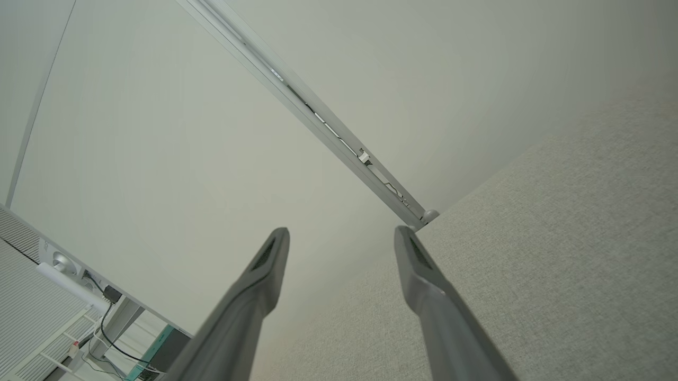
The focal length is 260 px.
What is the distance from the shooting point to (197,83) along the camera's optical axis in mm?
666

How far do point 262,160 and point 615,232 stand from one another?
704 mm

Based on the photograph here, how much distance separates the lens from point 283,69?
0.633m

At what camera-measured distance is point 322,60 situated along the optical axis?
616mm

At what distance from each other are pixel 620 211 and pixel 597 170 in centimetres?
6.9

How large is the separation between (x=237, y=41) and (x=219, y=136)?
0.787 ft

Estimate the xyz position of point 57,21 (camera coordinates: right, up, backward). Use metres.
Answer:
(-0.744, 0.495, -0.636)

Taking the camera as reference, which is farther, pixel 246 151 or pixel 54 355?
pixel 54 355

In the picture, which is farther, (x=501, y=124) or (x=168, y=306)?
(x=168, y=306)

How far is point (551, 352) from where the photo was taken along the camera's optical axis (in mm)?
182

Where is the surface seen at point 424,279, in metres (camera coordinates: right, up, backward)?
(0.026, -0.021, -0.079)

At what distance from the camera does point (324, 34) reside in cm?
59.2

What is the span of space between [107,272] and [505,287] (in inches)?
51.18

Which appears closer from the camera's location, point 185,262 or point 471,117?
point 471,117

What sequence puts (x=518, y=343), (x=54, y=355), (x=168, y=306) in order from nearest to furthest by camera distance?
(x=518, y=343) < (x=168, y=306) < (x=54, y=355)

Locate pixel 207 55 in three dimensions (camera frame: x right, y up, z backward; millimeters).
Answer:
(-323, 379, -636)

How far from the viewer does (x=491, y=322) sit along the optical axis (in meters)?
0.232

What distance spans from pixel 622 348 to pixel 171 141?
0.923m

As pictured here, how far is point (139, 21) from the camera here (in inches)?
24.32

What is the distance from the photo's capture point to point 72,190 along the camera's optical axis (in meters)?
0.849

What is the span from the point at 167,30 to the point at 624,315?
3.010ft

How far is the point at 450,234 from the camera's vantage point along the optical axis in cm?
37.9

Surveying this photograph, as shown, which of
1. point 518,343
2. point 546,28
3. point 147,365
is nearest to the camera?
point 518,343
